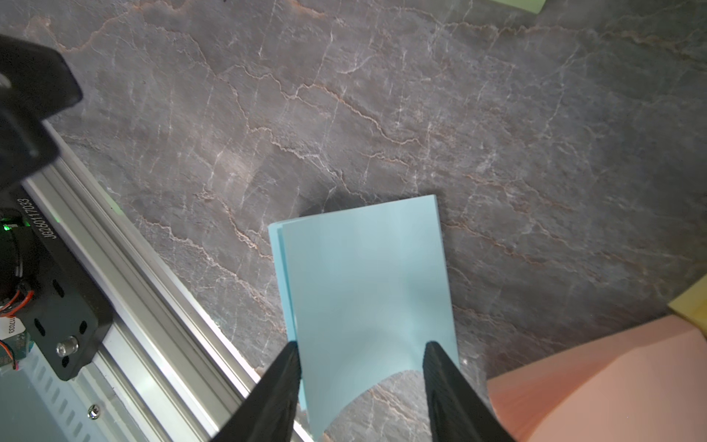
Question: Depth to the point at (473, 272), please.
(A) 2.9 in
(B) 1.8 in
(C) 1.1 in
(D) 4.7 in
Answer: (D) 4.7 in

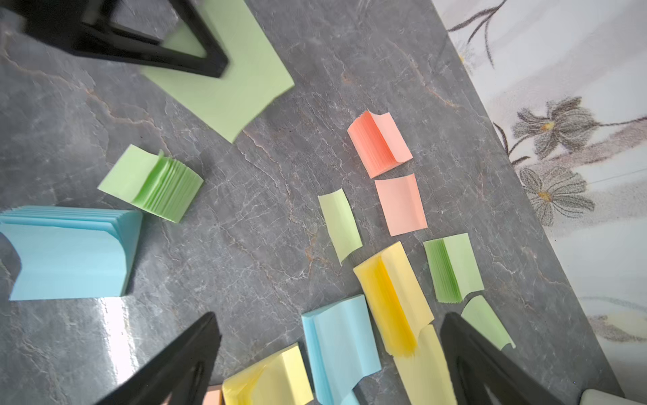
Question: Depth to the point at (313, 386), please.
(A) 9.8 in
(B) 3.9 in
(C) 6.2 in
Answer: (A) 9.8 in

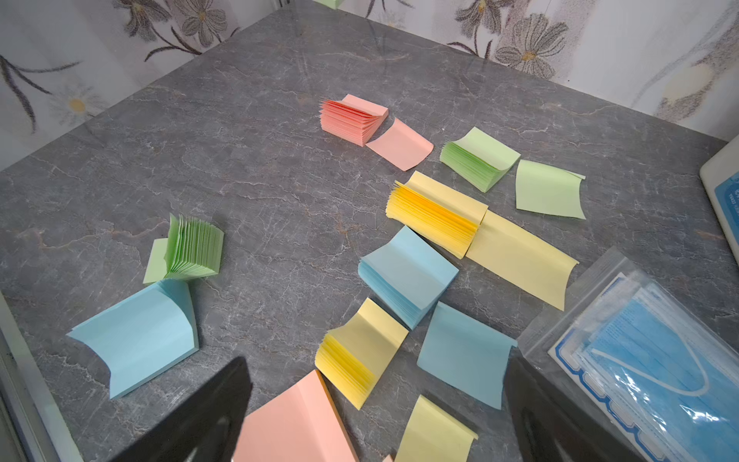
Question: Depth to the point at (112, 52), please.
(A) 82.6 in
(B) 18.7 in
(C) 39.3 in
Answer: (B) 18.7 in

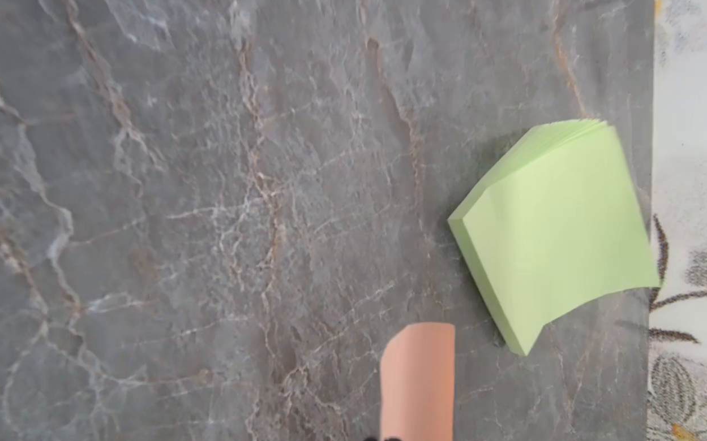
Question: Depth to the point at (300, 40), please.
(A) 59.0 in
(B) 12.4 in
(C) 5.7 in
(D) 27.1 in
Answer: (C) 5.7 in

